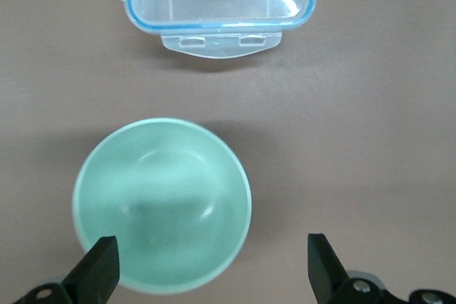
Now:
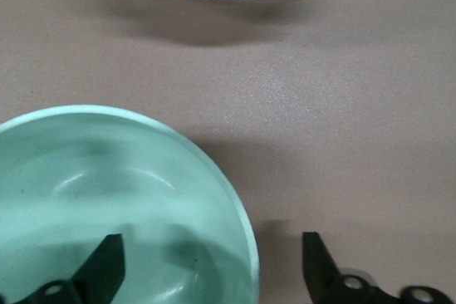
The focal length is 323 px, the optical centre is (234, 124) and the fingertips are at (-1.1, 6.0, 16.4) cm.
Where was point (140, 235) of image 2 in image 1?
[184, 188]
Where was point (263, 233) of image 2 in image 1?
[257, 185]
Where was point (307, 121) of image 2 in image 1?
[279, 114]
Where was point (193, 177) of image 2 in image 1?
[213, 153]
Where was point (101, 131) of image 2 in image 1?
[163, 131]
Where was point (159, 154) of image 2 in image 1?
[194, 142]
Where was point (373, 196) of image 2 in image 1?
[323, 160]
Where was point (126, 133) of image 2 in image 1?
[177, 131]
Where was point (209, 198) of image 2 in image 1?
[223, 163]
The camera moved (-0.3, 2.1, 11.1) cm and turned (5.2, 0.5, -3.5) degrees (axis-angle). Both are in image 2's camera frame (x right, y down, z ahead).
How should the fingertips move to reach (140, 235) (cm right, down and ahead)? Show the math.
Match in image 1: (184, 188)
Lens distortion: small
Without the rotation = (184, 188) rotated by (-5.2, -0.5, 3.5) degrees = (175, 216)
Disparity in x = 175 - 140 = 35 px
Pixels from centre = 175 - 234 = -59 px
Depth = (focal length * move right - pixels from centre * move ahead) / disparity = (323 * (-0.3) - (-59) * 11.1) / 35 = (-96.9 - (-654.9)) / 35 = 558 / 35 = 15.9 cm
Right of the camera = (x - centre x) * depth / focal length = (140 - 234) * 15.9 / 323 = -4.6 cm
Down from the camera = (y - centre y) * depth / focal length = (235 - 124) * 15.9 / 323 = 5.5 cm
Offset = (right, down, depth) - fingertips = (-4.6, 5.5, 15.9) - (-1.1, 6.0, 16.4) = (-3.5, -0.5, -0.5) cm
Between the fingers? maybe
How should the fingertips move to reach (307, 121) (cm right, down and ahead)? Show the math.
Match in image 1: (279, 114)
Lens distortion: small
Without the rotation = (279, 114) rotated by (-5.2, -0.5, 3.5) degrees = (276, 146)
Disparity in x = 276 - 307 = -31 px
Pixels from centre = 276 - 234 = 42 px
Depth = (focal length * move right - pixels from centre * move ahead) / disparity = (323 * (-0.3) - 42 * 11.1) / (-31) = (-96.9 - 466.2) / (-31) = -563.1 / (-31) = 18.2 cm
Right of the camera = (x - centre x) * depth / focal length = (307 - 234) * 18.2 / 323 = 4.1 cm
Down from the camera = (y - centre y) * depth / focal length = (121 - 124) * 18.2 / 323 = -0.2 cm
Offset = (right, down, depth) - fingertips = (4.1, -0.2, 18.2) - (-1.1, 6.0, 16.4) = (5.2, -6.2, 1.8) cm
Between the fingers? no
